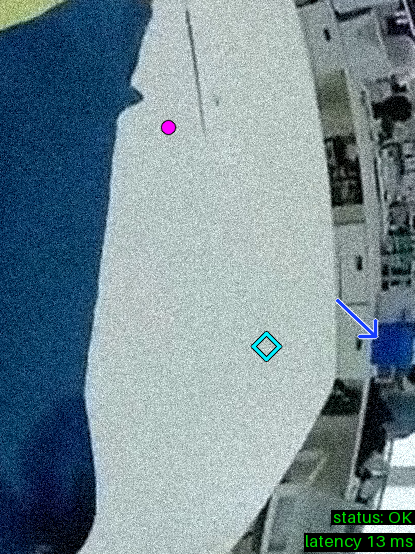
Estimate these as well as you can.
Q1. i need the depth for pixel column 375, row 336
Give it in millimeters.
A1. 2297 millimetres

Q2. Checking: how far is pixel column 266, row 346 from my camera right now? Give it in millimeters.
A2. 486 millimetres

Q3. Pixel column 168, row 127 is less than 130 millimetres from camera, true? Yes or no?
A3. no

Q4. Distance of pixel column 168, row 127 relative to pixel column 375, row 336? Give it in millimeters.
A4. 2280 millimetres

